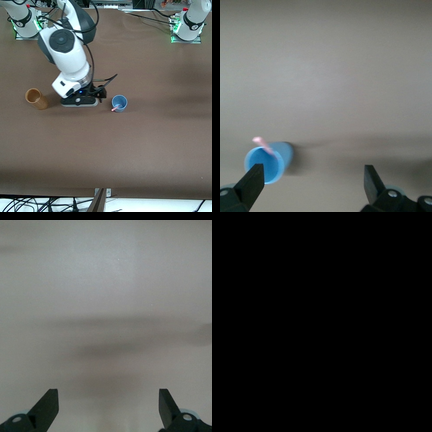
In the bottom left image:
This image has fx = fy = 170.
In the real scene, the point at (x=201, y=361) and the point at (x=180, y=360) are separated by 8.5 cm, point to point.
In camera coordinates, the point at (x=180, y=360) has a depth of 59.9 cm.
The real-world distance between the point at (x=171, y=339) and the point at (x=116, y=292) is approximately 24.7 cm.
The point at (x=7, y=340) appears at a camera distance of 57.4 cm.
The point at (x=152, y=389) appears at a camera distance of 62.5 cm.
